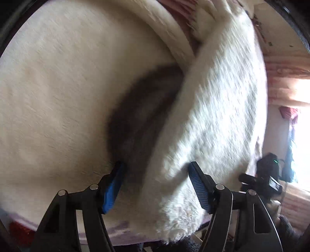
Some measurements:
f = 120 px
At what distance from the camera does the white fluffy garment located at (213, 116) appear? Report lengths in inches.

4.0 inches

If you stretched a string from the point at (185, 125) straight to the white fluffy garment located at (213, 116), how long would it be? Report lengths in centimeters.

3.3 centimeters

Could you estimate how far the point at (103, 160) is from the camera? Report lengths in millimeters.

100 millimeters

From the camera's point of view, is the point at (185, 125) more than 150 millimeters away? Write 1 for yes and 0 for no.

0

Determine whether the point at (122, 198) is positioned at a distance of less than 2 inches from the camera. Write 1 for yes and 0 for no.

0

